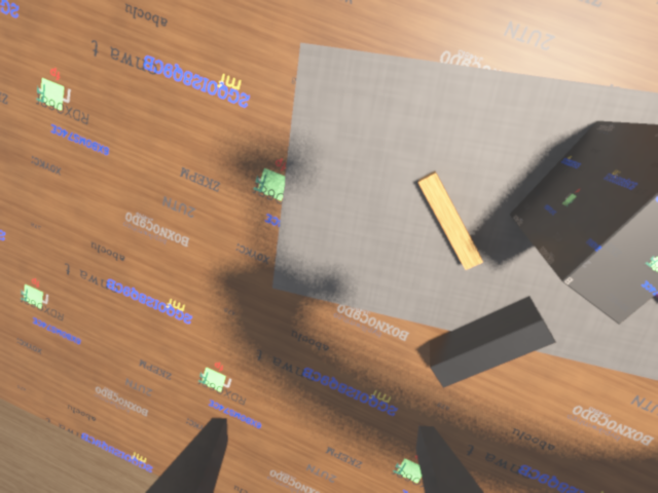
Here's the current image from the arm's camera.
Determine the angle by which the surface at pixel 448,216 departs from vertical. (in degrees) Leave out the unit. 90
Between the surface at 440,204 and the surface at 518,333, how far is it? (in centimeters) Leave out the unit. 13.9
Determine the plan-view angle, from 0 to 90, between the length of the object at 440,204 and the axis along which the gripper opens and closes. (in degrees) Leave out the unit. 57
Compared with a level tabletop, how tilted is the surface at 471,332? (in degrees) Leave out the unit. 90
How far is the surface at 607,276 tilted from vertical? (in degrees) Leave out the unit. 90
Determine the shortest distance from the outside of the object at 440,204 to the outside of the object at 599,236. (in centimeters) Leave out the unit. 4.2
